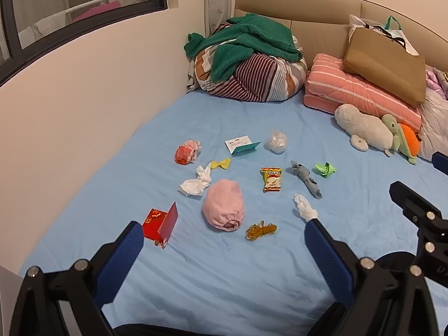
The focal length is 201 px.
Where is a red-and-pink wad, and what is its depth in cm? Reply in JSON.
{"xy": [187, 152], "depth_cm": 63.2}
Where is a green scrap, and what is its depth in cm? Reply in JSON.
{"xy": [325, 170], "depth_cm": 53.8}
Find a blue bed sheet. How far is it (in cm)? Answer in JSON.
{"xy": [222, 281], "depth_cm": 38.8}
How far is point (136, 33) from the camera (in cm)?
65.0
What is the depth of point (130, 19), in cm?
58.9
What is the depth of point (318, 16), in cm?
80.9
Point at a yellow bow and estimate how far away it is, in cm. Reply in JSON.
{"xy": [220, 163], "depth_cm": 63.0}
